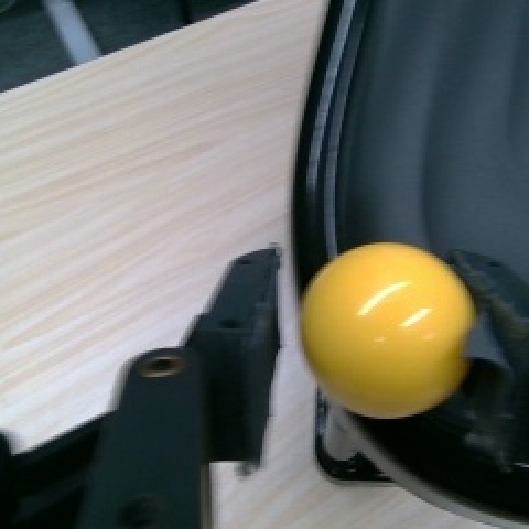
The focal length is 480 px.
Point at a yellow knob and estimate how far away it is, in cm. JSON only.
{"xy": [386, 305], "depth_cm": 8.3}
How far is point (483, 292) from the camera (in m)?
0.087
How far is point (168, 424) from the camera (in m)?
0.056
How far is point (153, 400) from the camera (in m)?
0.060
